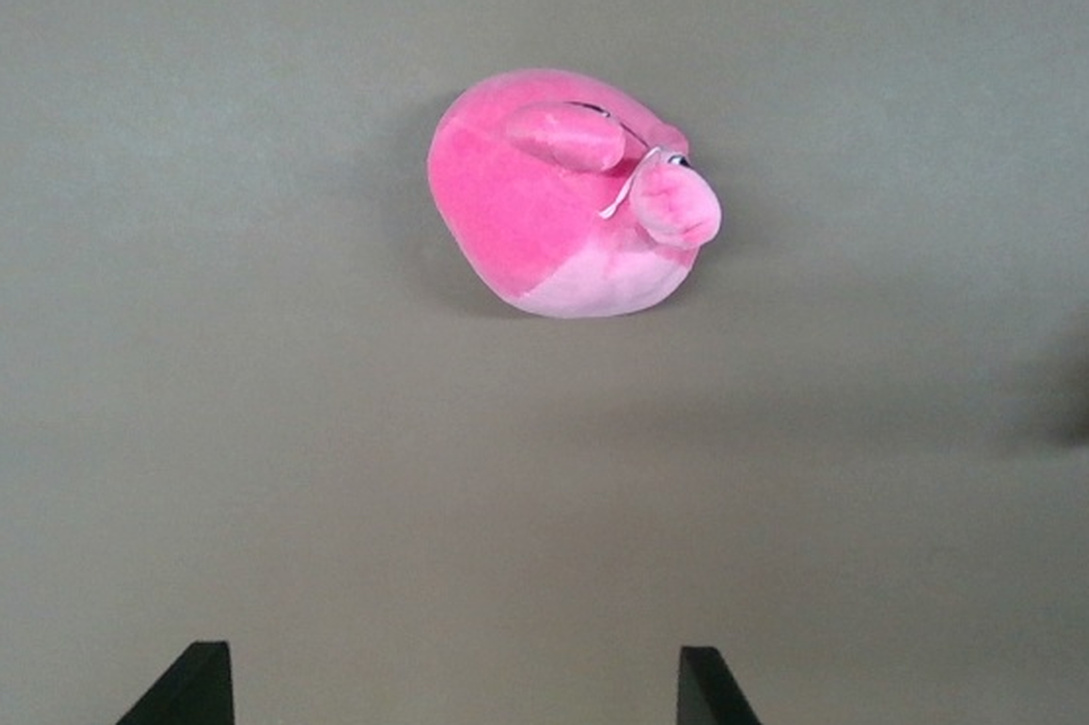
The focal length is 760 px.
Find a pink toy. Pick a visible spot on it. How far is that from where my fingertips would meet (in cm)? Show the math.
Where the fingertips would meet: pixel (456, 693), depth ~ 16.4 cm
Pink toy: pixel (569, 198), depth ~ 42.1 cm
Ahead = object depth - fingertip depth = 42.1 - 16.4 = 25.7 cm
Right of the fingertips ~ 4.7 cm
Down from the fingertips ~ -17.8 cm
Straight-line distance = sqrt(ahead**2 + right**2 + down**2) = sqrt(25.7**2 + 4.7**2 + (-17.8)**2) = 31.6 cm
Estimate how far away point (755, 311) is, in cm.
58.4
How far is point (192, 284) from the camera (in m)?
0.59
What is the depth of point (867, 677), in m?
0.66
